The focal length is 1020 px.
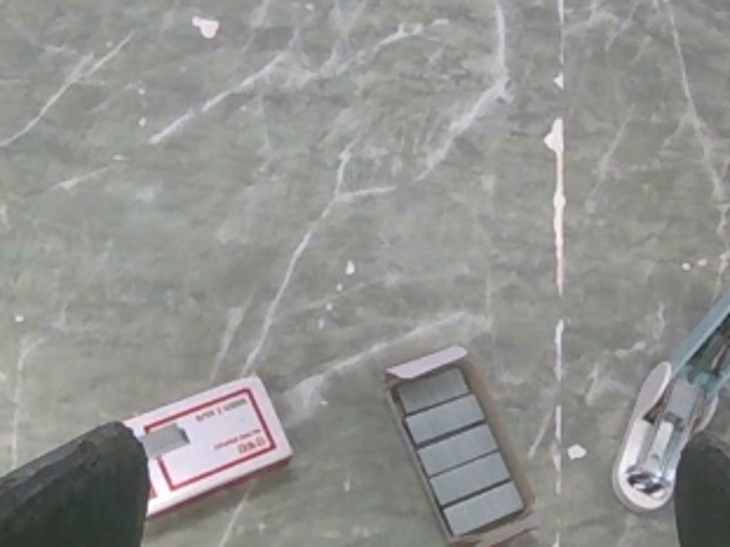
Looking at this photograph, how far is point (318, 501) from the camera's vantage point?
0.403m

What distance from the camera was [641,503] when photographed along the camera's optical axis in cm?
43.3

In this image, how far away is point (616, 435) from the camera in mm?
449

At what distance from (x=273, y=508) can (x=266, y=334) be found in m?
0.073

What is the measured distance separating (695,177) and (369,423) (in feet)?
0.757

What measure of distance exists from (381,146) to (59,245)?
153 mm

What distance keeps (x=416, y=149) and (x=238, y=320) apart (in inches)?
4.97

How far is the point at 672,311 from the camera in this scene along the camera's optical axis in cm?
48.6

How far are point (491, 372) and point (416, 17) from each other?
0.628 ft

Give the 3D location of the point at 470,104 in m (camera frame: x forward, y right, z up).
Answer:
(0.508, 0.054, 0.084)

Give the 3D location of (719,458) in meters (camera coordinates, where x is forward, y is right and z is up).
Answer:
(0.126, 0.046, -0.024)

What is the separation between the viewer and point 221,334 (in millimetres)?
424

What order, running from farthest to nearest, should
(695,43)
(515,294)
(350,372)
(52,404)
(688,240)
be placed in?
(695,43) → (688,240) → (515,294) → (350,372) → (52,404)

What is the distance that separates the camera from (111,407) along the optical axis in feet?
1.313

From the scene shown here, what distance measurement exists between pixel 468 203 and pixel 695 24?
0.201 m

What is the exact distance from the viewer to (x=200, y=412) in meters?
0.392

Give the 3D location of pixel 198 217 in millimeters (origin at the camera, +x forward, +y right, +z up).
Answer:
(445, -70, 24)

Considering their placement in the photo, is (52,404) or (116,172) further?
(116,172)

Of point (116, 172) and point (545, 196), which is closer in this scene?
point (116, 172)

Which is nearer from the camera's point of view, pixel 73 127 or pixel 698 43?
pixel 73 127

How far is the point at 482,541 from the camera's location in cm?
41.1

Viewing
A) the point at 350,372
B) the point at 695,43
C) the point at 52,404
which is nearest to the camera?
the point at 52,404

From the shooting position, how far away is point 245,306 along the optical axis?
0.432 meters
